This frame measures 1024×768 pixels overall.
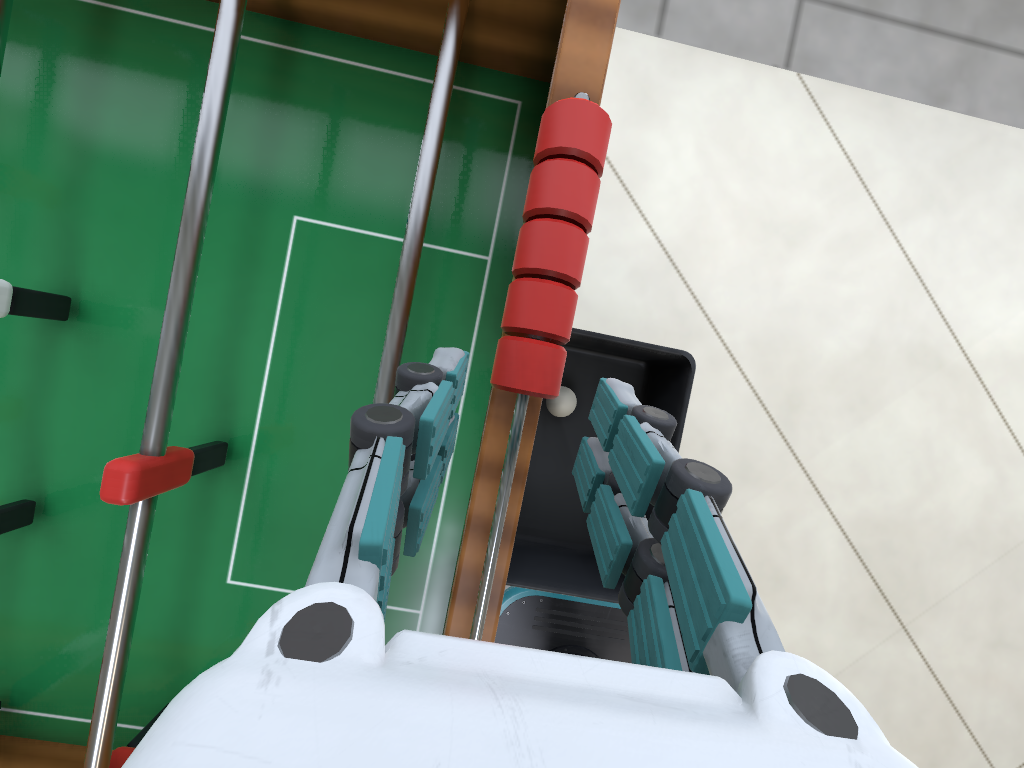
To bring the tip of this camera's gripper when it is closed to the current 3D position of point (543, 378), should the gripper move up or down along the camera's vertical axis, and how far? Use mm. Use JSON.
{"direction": "up", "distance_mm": 23}

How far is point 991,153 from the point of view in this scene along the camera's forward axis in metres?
1.18

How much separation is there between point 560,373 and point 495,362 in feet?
0.10

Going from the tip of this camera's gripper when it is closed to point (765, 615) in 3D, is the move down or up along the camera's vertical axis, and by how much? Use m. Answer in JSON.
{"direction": "down", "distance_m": 0.019}

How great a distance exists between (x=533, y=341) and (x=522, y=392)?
0.076 ft

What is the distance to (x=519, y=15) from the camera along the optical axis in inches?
11.70

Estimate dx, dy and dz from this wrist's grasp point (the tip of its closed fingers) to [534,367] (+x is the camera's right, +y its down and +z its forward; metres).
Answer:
(0.005, -0.028, 0.023)

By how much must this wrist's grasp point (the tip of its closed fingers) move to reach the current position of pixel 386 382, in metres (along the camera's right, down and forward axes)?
(-0.093, -0.022, 0.125)

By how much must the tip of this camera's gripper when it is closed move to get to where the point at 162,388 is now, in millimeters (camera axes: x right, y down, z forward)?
(-244, -18, 118)

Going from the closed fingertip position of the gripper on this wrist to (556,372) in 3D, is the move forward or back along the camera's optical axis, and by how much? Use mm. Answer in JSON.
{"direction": "forward", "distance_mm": 28}

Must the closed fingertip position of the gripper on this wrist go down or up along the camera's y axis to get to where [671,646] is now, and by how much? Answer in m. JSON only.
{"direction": "down", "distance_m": 0.037}

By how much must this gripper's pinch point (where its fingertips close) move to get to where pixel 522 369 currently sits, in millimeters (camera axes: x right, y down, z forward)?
(0, -27, 24)

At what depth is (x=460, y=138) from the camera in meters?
0.35

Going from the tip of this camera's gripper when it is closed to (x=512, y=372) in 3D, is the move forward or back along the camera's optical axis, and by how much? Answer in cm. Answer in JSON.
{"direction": "forward", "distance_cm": 2.5}

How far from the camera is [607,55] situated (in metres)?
0.22

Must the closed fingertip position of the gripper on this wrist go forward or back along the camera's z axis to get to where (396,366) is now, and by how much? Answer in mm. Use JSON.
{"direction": "forward", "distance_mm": 127}

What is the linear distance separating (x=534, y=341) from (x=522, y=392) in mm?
23

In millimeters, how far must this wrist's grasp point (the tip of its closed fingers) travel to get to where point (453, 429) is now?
30

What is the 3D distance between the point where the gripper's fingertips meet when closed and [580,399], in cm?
30.4

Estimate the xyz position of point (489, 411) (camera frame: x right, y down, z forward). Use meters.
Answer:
(-0.013, 0.016, 0.224)
